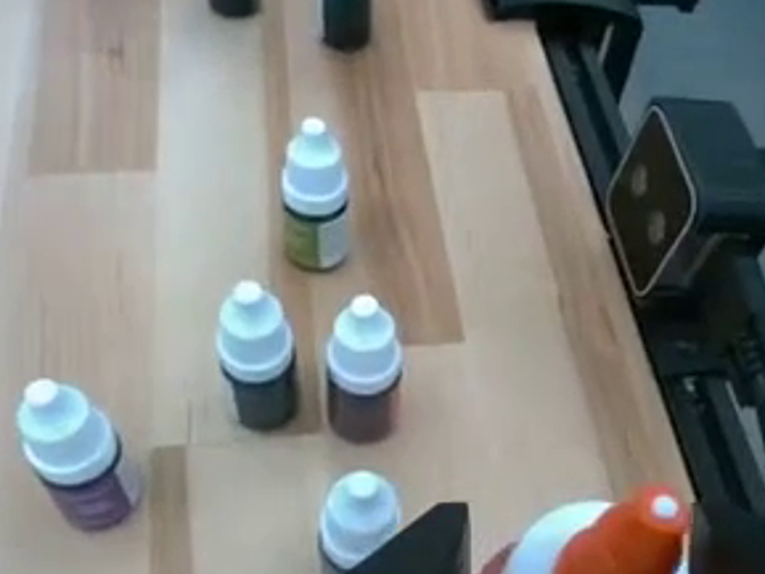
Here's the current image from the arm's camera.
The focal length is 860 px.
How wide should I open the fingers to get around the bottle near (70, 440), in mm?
I'd say 18 mm.
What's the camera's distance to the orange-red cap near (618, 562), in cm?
Depth: 10.2 cm.
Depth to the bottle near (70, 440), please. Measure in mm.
About 177 mm.
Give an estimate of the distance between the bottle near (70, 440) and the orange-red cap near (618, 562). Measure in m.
It comes to 0.129 m.
